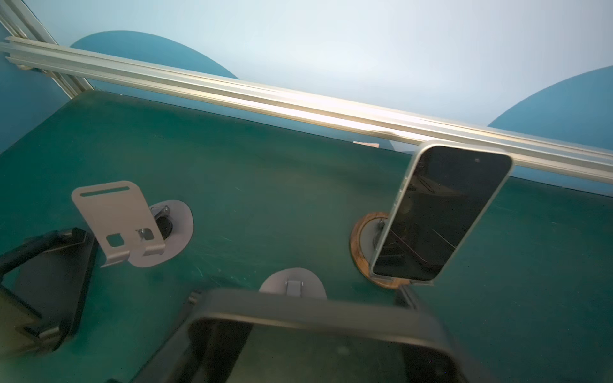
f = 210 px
Query: does the wooden stand @ <356, 242> exceed 71 centimeters in distance from the camera
Return a boolean.
Result: false
Query: What's the straight distance from the light-edged phone @ <441, 215> over to the wooden stand @ <356, 242>? Answer in a sentence.
Result: A string stretched from the light-edged phone @ <441, 215> to the wooden stand @ <356, 242> would measure 12.3 centimeters.
Query: Pixel <391, 300> is how far from the camera? Answer in a sentence.
Result: Pixel <391, 300> appears at a camera distance of 25.5 centimeters.
